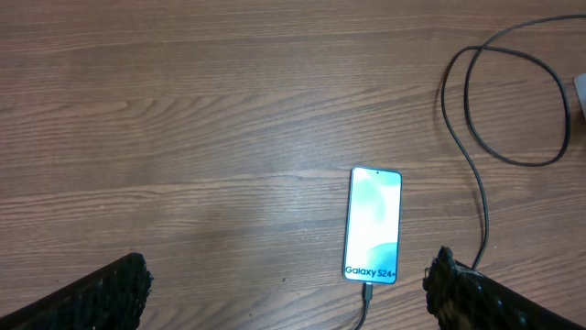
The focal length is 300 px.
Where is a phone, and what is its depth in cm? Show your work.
Location: (371, 255)
Opposite edges: (369, 281), (379, 169)
Span in the image = √((379 - 369)² + (281 - 169)²) = 112 px
Physical span ≈ 15.7 cm
Distance = focal length × physical span / span in the image = 300 × 15.7 / 112 = 42.1 cm
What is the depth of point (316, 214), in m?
0.421
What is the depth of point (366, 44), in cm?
47.7
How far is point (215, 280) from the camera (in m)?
0.392
